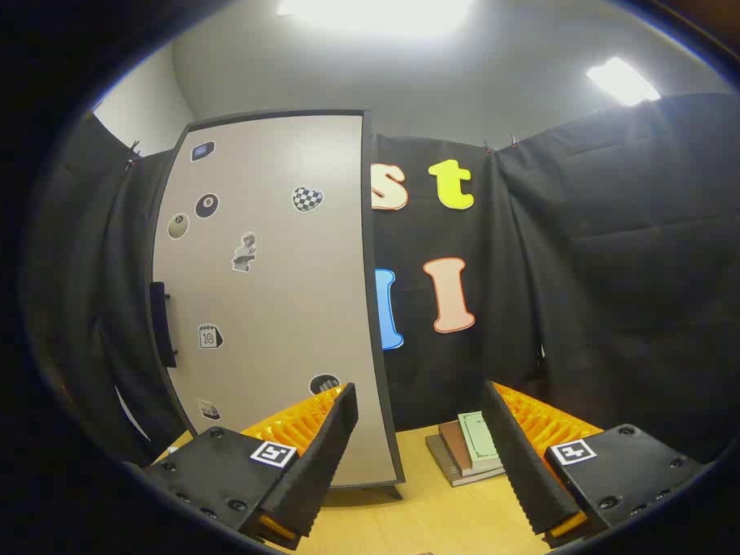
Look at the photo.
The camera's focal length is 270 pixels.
**Depth check: which is nearer the camera, the surface at 380,97 or the surface at 336,343? Reply in plain English.**
The nearer one is the surface at 336,343.

**Tell me which of the surface at 295,458 and the surface at 325,372 is more distant from the lens. Reply in plain English.**
The surface at 325,372, I'd say.

**What's the depth of the surface at 370,310 in this frame? Round it. Reply in plain English.**
Maybe 0.37 m.

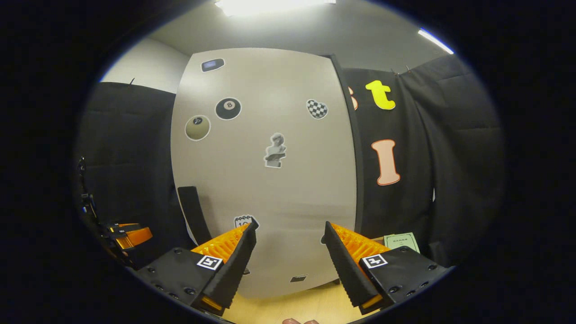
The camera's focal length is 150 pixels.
**Depth check: which is nearer the camera, the surface at 228,251 or the surface at 394,162? Reply in plain English.**
The nearer one is the surface at 228,251.

**Tell me which of the surface at 172,214 and the surface at 353,138 is more distant from the lens. Reply in plain English.**
The surface at 172,214, I'd say.

**What's the depth of the surface at 326,88 in this frame? Round it. Reply in plain English.**
Maybe 0.28 m.

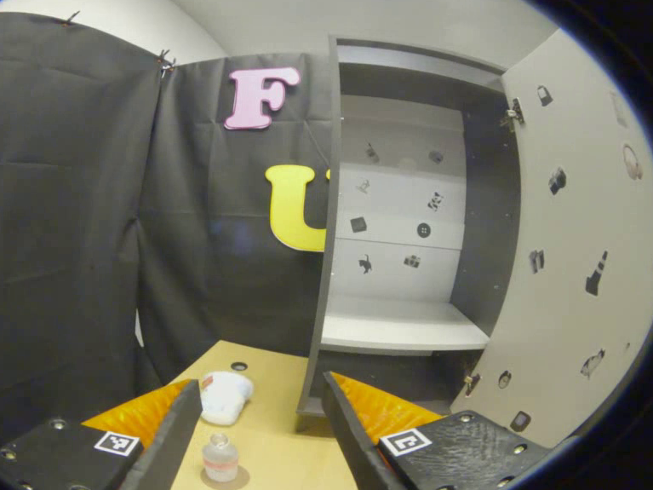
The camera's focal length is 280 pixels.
**Depth check: which is nearer the camera, the surface at 127,159 or the surface at 59,145? Reply in plain English.**
The nearer one is the surface at 59,145.

**What's the depth of the surface at 126,210 in this frame? Round it. Reply in plain English.**
Maybe 0.81 m.

